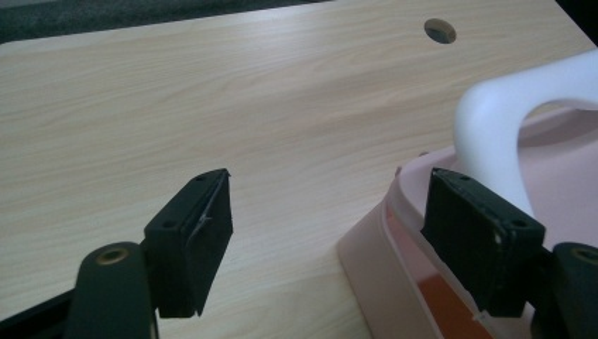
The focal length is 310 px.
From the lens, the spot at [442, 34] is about 44.2 cm away.
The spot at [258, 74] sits 36.1 cm from the camera.
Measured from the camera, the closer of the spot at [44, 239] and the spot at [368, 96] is the spot at [44, 239].
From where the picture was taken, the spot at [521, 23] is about 46.8 cm away.
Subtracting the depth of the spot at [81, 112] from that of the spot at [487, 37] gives 13.5 cm.
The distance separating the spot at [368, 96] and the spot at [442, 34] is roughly 17.9 cm.
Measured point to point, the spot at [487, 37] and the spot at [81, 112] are 53.3 cm apart.
